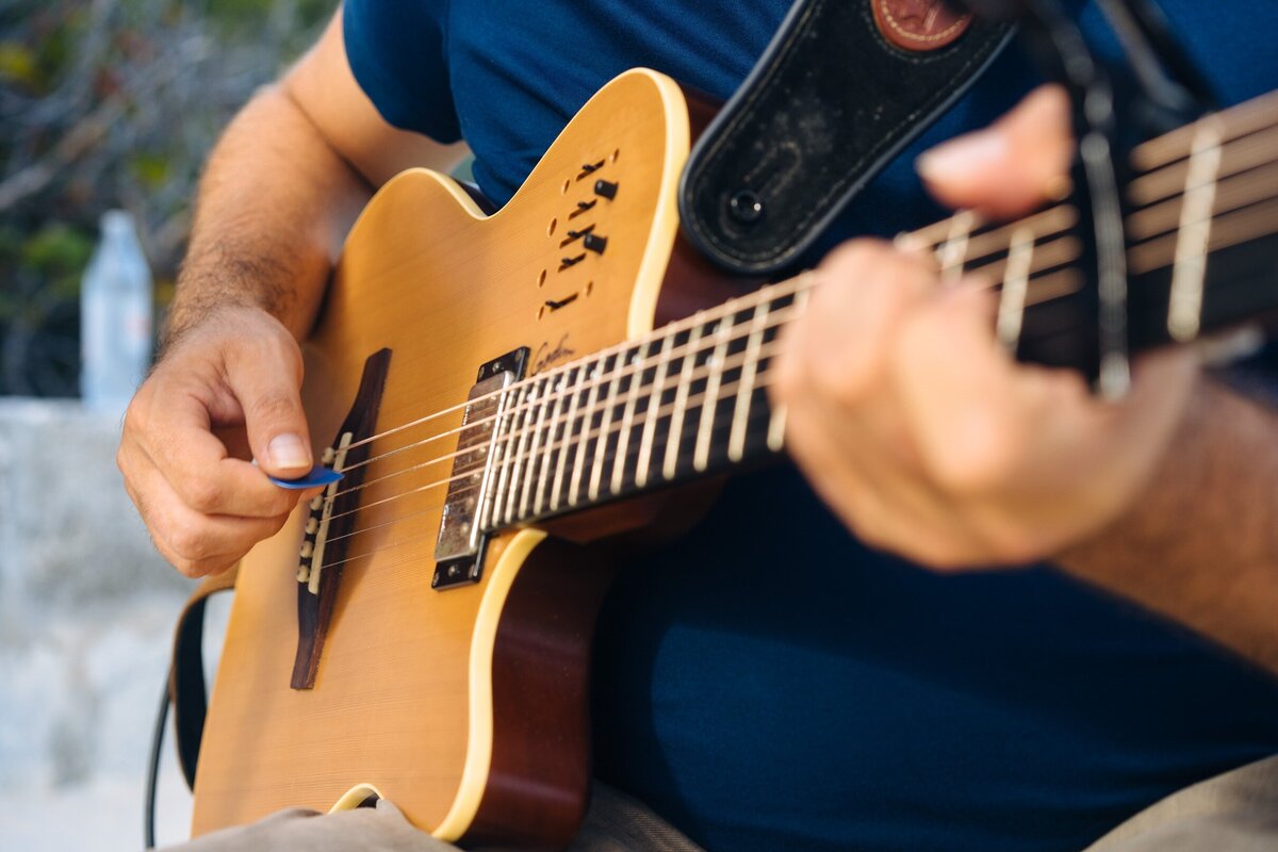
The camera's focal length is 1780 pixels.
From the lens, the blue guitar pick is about 0.696 metres away.
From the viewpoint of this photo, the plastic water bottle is 1.492 metres away.
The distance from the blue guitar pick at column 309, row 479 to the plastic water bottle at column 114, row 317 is 0.861 metres.
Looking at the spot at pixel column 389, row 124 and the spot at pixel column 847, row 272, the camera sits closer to the spot at pixel column 847, row 272.
